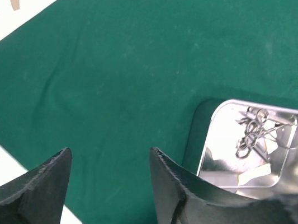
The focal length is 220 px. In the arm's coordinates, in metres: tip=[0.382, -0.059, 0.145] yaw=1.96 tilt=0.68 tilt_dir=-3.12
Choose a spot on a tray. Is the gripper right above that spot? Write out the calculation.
Tray: at (225, 146)
Going straight down, the gripper lands at: (85, 113)
Gap right in the picture ≈ 0.218 m
Gap up in the picture ≈ -0.066 m
Picture right, in the arm's axes = (cos(yaw), sin(yaw)) = (cos(1.96), sin(1.96)) = (-0.379, 0.925)
Picture up, in the arm's axes = (-sin(yaw), cos(yaw)) = (-0.925, -0.379)
Move = gap right × picture right + gap up × picture up = 0.218 × (-0.379, 0.925) + (-0.066) × (-0.925, -0.379) = (-0.022, 0.227) m
Target = tip + move = (0.382, -0.059) + (-0.022, 0.227) = (0.360, 0.168) m
Distance to move = √((-0.022)² + 0.227²) = 0.228 m
Lined up (within 0.02 m)? 0.228 ≥ 0.02, so no
